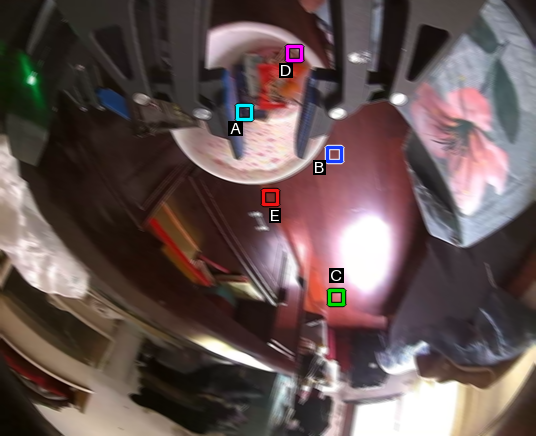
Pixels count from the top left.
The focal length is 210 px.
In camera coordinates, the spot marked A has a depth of 40 cm.
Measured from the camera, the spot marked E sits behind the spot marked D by 56 cm.
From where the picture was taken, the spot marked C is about 139 cm away.
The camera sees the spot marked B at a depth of 69 cm.
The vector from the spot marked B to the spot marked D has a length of 43 cm.
